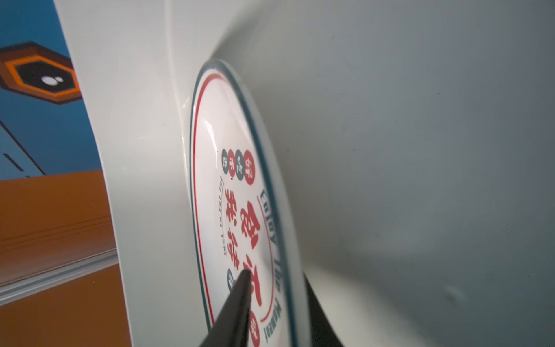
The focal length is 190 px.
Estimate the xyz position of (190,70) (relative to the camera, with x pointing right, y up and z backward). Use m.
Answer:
(-0.052, 0.059, -0.127)

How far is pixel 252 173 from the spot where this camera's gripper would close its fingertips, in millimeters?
49

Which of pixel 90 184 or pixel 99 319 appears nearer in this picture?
pixel 90 184

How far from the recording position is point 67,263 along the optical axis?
590mm

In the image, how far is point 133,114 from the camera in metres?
0.151

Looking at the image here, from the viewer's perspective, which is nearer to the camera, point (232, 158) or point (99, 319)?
point (232, 158)

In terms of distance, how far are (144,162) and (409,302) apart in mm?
218

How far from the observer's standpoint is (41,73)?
11.9 cm

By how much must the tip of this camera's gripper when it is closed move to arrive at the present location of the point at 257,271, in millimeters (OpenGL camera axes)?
(-6, -2, -12)

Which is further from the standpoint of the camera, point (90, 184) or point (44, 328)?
point (44, 328)

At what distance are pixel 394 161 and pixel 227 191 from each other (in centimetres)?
10.2

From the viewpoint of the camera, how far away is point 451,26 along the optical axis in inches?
1.95

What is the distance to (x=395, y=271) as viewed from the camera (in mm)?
72

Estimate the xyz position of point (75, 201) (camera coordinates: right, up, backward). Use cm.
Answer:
(-28.0, -4.6, -28.0)

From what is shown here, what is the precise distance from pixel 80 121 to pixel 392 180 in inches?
8.82

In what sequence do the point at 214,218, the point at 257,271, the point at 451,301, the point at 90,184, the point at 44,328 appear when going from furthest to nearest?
1. the point at 44,328
2. the point at 90,184
3. the point at 214,218
4. the point at 257,271
5. the point at 451,301

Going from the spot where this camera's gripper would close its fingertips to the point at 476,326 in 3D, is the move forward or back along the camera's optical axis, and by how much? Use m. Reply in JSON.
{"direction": "back", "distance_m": 0.038}

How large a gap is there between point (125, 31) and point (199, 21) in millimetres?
39

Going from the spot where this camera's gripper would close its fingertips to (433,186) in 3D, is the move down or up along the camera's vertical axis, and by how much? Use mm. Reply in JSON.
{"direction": "up", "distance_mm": 45}

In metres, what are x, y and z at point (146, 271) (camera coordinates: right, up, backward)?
(-0.125, -0.097, -0.195)

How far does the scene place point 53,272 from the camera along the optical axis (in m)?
0.578

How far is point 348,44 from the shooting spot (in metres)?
0.067

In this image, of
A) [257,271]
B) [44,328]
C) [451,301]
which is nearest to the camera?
[451,301]

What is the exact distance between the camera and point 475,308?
0.056m

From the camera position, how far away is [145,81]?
0.130 meters

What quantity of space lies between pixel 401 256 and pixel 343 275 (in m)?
0.030

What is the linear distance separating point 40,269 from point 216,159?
0.750 meters
